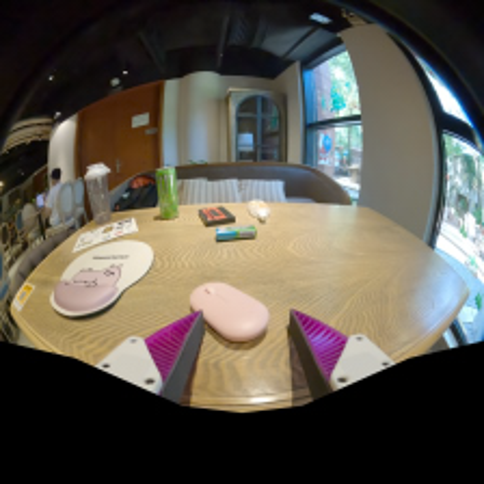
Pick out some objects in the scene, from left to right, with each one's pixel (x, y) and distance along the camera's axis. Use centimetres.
- mouse pad: [89, 284]; 23.6 cm
- clear plastic cup: [96, 178]; 45.8 cm
- brown wooden door: [104, 132]; 219.8 cm
- white paper card: [126, 225]; 49.5 cm
- green can: [165, 178]; 46.9 cm
- striped cushion: [195, 191]; 130.2 cm
- black and red box: [212, 217]; 48.4 cm
- glass door cabinet: [256, 119]; 226.9 cm
- striped cushion: [273, 191]; 132.0 cm
- brown sofa: [301, 182]; 148.3 cm

